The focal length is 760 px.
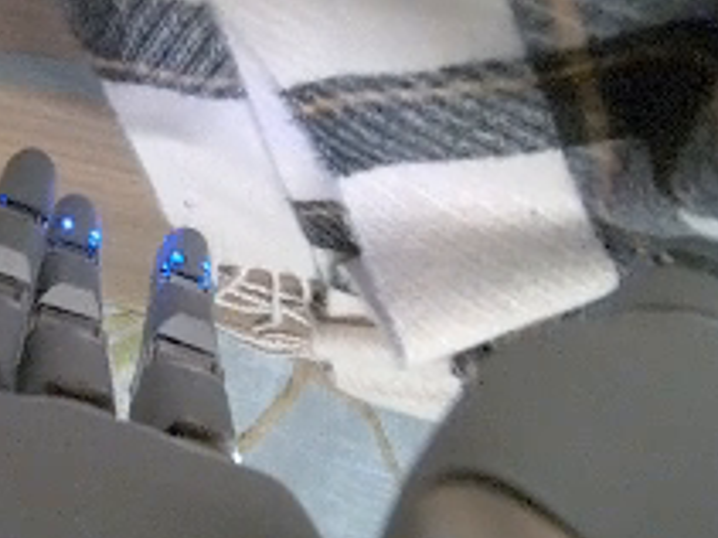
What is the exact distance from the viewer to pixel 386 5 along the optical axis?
16.7 centimetres

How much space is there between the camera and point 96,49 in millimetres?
189

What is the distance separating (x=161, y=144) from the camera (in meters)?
0.235

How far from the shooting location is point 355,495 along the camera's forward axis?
1.455ft

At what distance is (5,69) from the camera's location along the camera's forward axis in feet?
0.686

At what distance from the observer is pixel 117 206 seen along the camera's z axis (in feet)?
0.970

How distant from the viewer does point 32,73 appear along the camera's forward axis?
0.209m

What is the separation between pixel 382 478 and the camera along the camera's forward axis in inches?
17.65
